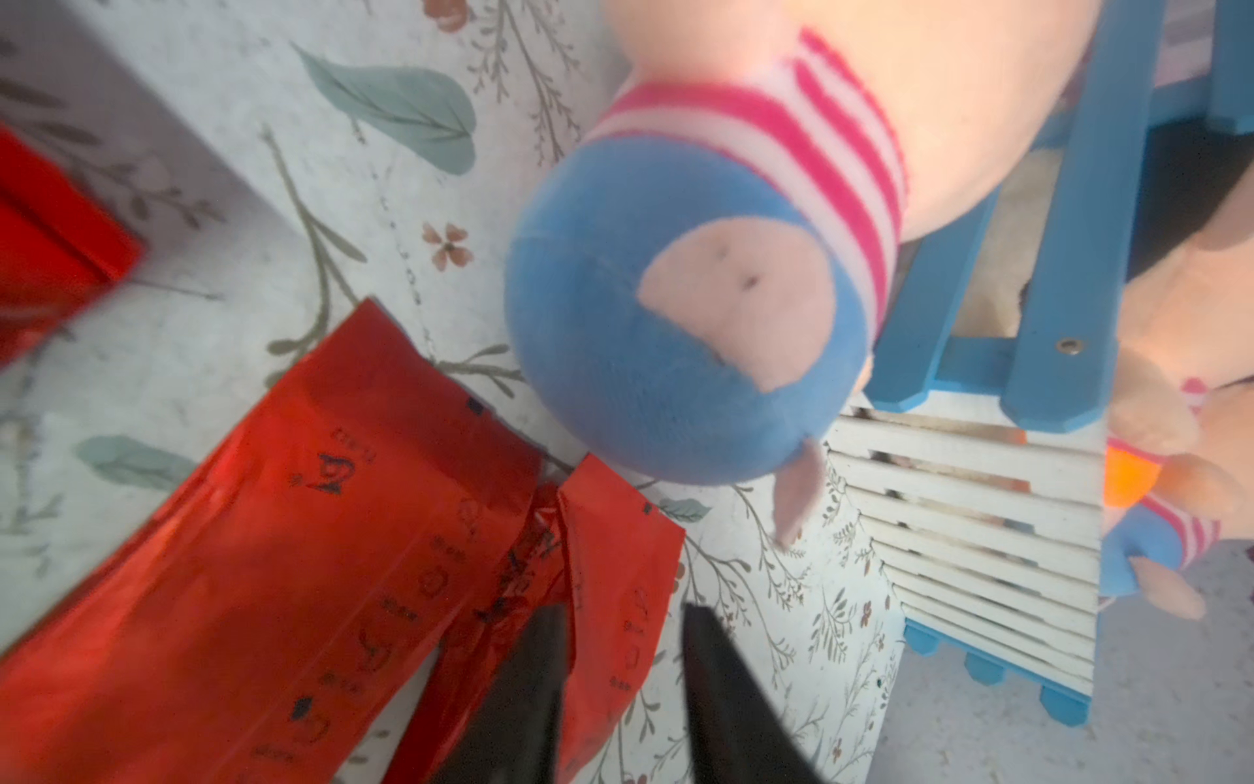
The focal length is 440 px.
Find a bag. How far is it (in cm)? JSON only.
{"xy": [224, 657], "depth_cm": 7.1}
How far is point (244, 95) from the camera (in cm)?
7.7
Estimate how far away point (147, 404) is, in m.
0.07
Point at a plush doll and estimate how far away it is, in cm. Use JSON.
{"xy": [803, 132], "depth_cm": 7.3}
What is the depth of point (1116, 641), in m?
0.32
